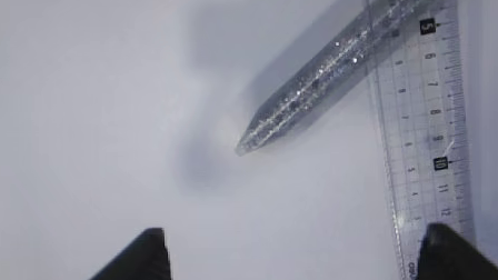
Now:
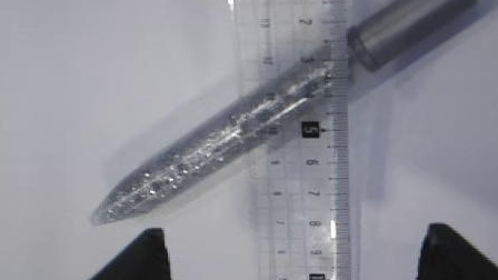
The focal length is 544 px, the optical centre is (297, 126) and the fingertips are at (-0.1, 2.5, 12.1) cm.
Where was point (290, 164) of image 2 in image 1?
[411, 62]
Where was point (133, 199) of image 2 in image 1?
[274, 122]
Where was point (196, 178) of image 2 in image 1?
[329, 92]
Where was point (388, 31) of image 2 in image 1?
out of view
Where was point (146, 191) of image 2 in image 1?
[284, 113]
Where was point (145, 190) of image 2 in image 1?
[283, 112]
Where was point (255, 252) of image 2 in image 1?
[384, 150]
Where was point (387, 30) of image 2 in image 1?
out of view
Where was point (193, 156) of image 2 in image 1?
[327, 70]
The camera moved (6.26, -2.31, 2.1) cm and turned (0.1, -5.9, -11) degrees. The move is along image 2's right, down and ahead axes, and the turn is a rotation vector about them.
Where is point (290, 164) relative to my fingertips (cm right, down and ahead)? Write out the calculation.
Match in image 1: (411, 62)
Lens distortion: small
With the camera's turn undone = (411, 62) rotated by (-0.1, 5.9, 11) degrees = (481, 90)
Shift in x = 481 − 290 = 191 px
Pixels from centre = 481 − 297 = 184 px
Depth = (focal length × move right − pixels from centre × move ahead) / shift = (544 × 6.26 − 184 × 2.1) / 191 = (3405.44 − 386.4) / 191 = 3019.04 / 191 = 15.8 cm
Right of the camera = (x − centre x) × depth / focal length = (290 − 297) × 15.8 / 544 = -0.2 cm
Down from the camera = (y − centre y) × depth / focal length = (164 − 126) × 15.8 / 544 = 1.1 cm
Offset = (right, down, depth) − fingertips = (-0.2, 1.1, 15.8) − (-0.1, 2.5, 12.1) = (-0.1, -1.4, 3.7) cm
Between the fingers? no
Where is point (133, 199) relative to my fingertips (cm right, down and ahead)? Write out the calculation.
Match in image 1: (274, 122)
Lens distortion: small
With the camera's turn undone = (274, 122) rotated by (-0.1, 5.9, 11) degrees = (331, 124)
Shift in x = 331 − 133 = 198 px
Pixels from centre = 331 − 297 = 34 px
Depth = (focal length × move right − pixels from centre × move ahead) / shift = (544 × 6.26 − 34 × 2.1) / 198 = (3405.44 − 71.4) / 198 = 3334.04 / 198 = 16.8 cm
Right of the camera = (x − centre x) × depth / focal length = (133 − 297) × 16.8 / 544 = -5.1 cm
Down from the camera = (y − centre y) × depth / focal length = (199 − 126) × 16.8 / 544 = 2.3 cm
Offset = (right, down, depth) − fingertips = (-5.1, 2.3, 16.8) − (-0.1, 2.5, 12.1) = (-5.0, -0.2, 4.7) cm
Between the fingers? no
